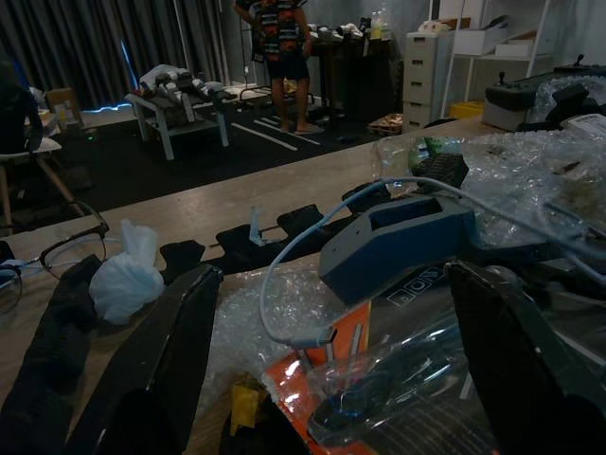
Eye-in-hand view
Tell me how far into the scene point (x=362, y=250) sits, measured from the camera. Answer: 226 mm
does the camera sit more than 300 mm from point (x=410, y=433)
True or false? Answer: False
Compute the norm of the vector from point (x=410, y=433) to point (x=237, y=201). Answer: 409 mm
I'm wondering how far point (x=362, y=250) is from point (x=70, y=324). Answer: 204 mm
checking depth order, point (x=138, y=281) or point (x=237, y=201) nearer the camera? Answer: Point (x=138, y=281)
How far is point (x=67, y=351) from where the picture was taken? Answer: 239 mm
